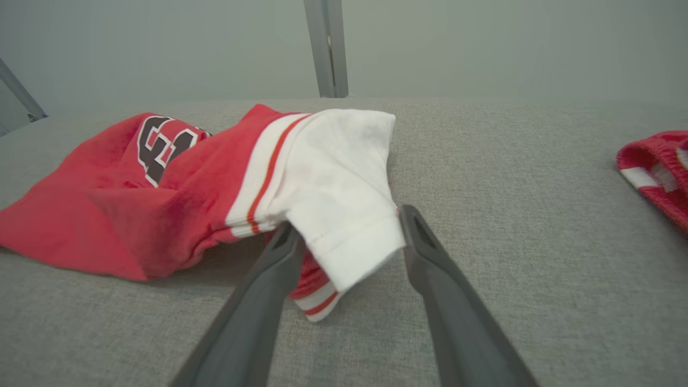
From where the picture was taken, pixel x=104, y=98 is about 771 mm away.
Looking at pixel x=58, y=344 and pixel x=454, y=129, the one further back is pixel x=454, y=129.
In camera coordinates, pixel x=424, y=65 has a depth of 582 mm.
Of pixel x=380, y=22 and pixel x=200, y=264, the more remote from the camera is pixel x=380, y=22.
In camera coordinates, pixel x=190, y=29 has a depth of 604 mm.
